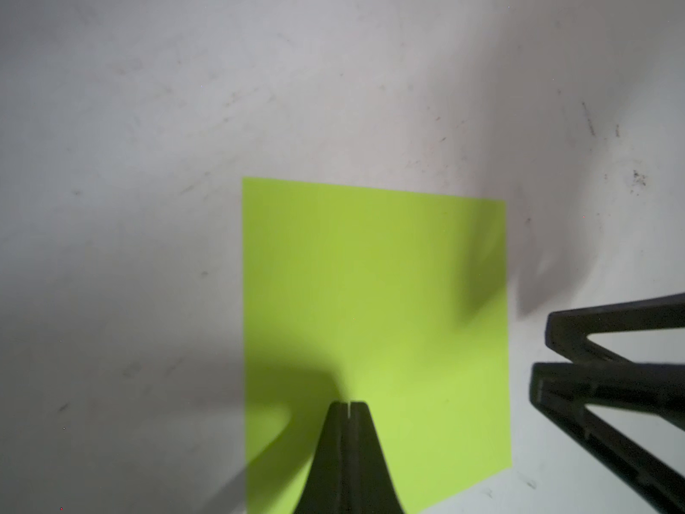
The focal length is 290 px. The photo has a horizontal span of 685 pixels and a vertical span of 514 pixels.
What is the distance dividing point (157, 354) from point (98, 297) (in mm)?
19

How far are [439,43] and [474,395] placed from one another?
14.1 centimetres

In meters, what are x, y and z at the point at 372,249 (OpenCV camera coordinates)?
(0.011, -0.003, 0.104)

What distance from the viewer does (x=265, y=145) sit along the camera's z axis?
0.089 m

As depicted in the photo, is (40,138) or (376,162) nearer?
(40,138)

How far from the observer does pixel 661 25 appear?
203 millimetres

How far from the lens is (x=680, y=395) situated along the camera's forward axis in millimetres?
70

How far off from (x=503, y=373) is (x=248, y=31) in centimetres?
16.0

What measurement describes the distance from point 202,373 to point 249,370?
0.013 m

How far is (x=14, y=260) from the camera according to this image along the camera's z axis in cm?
6.8

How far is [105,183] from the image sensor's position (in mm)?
74

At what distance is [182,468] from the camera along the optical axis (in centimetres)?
8.3

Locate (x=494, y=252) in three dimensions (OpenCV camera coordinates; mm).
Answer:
(70, -2, 129)

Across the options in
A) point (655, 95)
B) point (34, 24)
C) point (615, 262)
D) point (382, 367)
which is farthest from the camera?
point (655, 95)

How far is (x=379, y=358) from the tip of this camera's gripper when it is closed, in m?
0.020

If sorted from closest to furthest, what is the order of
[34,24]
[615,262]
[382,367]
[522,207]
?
[34,24] → [382,367] → [522,207] → [615,262]

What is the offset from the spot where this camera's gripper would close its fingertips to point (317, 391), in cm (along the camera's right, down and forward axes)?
(-1.2, -0.6, 0.2)

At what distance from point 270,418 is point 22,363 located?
0.061 meters

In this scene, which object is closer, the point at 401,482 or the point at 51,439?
the point at 51,439

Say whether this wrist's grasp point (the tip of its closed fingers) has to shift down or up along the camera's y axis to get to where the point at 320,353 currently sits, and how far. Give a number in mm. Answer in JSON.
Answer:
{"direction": "up", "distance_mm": 18}

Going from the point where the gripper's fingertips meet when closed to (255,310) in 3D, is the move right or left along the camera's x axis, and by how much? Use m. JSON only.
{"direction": "left", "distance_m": 0.030}

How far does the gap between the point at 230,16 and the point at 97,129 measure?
0.154ft

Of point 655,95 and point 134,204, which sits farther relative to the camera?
point 655,95

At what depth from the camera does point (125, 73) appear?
0.076 metres

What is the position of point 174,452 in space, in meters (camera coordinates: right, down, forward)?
(-0.046, 0.050, 0.082)

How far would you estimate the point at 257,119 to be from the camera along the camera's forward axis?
88mm

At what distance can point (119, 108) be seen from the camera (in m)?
0.075
